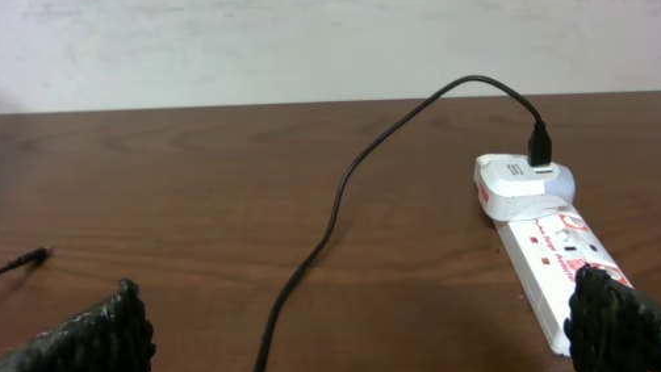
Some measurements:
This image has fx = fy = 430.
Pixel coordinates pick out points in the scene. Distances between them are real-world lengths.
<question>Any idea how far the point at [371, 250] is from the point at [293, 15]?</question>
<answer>roughly 35.4 centimetres</answer>
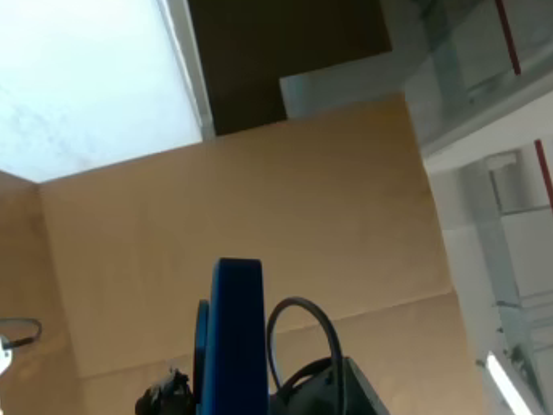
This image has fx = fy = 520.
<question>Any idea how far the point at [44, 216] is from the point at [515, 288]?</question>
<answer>roughly 290.8 centimetres</answer>
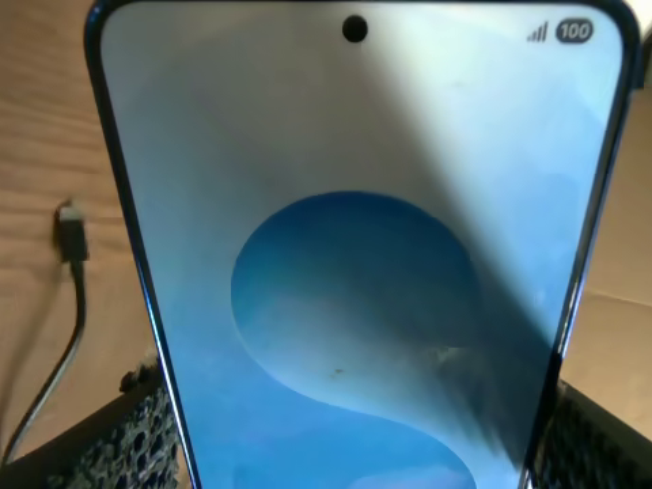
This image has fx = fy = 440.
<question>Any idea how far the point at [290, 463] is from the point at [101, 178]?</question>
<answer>roughly 22.3 centimetres</answer>
